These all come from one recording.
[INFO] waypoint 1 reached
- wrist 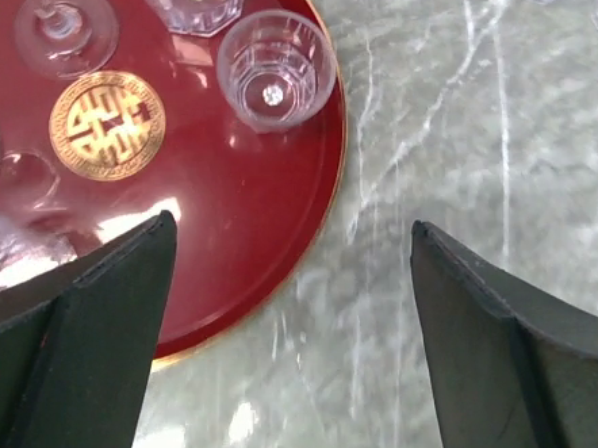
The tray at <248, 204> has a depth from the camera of 344 millimetres.
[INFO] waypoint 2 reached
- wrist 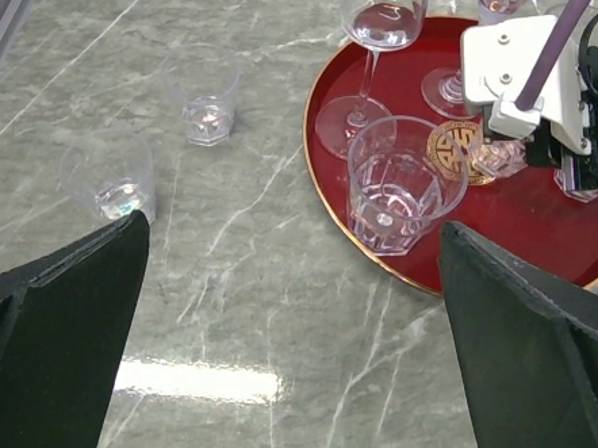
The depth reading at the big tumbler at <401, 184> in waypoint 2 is 443 millimetres.
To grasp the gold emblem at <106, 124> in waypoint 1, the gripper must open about 71 millimetres.
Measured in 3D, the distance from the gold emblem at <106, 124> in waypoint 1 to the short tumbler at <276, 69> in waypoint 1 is 115 millimetres.
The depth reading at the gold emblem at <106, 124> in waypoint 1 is 338 millimetres.
